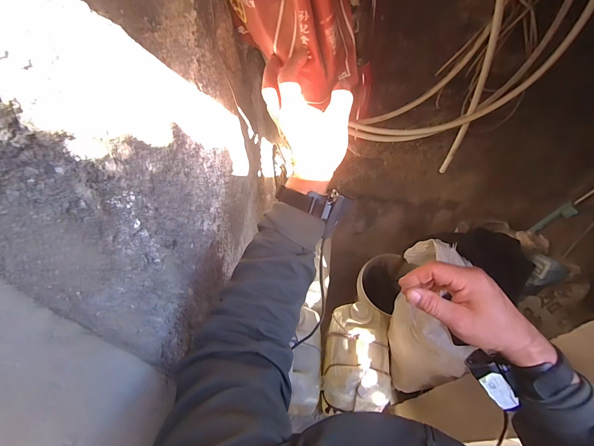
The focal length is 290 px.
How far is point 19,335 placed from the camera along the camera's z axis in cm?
17.0

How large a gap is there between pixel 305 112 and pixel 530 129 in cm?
116.8

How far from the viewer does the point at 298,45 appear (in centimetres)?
37.9

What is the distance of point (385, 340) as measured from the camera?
1.080m

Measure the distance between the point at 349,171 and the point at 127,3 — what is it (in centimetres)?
104.2

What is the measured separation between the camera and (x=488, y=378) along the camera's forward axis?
1.154 feet

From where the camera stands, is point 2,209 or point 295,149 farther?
point 295,149

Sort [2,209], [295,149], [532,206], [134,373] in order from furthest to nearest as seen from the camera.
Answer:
1. [532,206]
2. [295,149]
3. [134,373]
4. [2,209]

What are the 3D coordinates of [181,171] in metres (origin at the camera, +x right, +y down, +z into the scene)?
(-0.148, -0.066, 0.370)

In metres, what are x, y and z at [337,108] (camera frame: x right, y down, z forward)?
(0.053, -0.148, 0.372)

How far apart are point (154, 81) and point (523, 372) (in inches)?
20.24

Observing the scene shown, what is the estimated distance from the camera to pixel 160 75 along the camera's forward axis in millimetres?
314

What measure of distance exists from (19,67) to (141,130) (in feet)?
0.398

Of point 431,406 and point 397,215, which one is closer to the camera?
point 431,406

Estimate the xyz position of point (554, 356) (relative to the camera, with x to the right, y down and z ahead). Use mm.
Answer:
(287, 148, 322)

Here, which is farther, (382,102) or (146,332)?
(382,102)

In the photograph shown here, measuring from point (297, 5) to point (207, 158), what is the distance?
0.787 ft

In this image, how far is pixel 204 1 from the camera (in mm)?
411

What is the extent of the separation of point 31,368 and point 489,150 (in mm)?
1281

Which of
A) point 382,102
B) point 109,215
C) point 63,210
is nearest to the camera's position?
point 63,210

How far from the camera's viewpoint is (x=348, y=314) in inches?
43.78

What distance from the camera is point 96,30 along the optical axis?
221 millimetres

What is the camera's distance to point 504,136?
115.1cm
